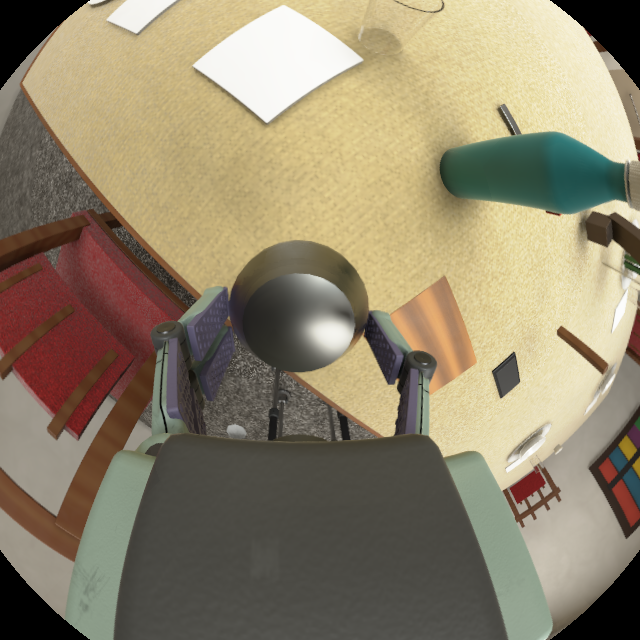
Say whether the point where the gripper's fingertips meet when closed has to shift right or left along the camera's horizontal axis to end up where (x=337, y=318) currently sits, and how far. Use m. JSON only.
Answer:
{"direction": "right", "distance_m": 0.021}

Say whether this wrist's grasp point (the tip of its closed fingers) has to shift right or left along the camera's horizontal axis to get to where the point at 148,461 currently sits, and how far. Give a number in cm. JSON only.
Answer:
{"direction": "left", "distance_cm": 2.2}

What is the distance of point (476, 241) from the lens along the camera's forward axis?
26.1 centimetres

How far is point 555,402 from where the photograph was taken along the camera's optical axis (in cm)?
52.6

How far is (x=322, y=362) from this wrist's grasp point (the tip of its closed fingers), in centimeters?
2.2

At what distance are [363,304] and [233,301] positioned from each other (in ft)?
0.239

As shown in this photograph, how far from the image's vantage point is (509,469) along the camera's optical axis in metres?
0.776

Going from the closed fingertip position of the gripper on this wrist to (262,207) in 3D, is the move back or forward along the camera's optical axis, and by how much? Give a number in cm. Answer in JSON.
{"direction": "forward", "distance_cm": 10.0}

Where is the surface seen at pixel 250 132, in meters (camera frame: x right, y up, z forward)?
(-0.074, 0.199, 0.190)

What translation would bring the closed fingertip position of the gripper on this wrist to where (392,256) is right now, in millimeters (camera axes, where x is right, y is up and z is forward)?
(98, 83, 135)

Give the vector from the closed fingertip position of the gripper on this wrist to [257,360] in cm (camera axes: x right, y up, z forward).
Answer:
(-32.5, -21.1, 110.6)

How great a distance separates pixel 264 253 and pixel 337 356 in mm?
70

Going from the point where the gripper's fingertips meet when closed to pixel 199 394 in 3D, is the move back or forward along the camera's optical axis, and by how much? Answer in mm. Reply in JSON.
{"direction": "back", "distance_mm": 33}

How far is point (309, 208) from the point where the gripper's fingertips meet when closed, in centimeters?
16.4

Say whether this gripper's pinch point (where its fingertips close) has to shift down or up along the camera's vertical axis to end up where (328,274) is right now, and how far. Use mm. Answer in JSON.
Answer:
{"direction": "up", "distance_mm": 29}

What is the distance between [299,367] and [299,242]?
0.070 m

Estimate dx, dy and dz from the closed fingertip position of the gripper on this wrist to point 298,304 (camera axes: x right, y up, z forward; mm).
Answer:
(2, 14, -18)

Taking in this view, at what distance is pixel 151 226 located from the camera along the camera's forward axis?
22.4 centimetres

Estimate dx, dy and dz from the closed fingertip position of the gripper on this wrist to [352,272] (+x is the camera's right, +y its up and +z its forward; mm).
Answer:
(30, 33, -6)

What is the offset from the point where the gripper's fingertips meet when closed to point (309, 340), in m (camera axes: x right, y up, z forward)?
(0.007, -0.004, -0.009)
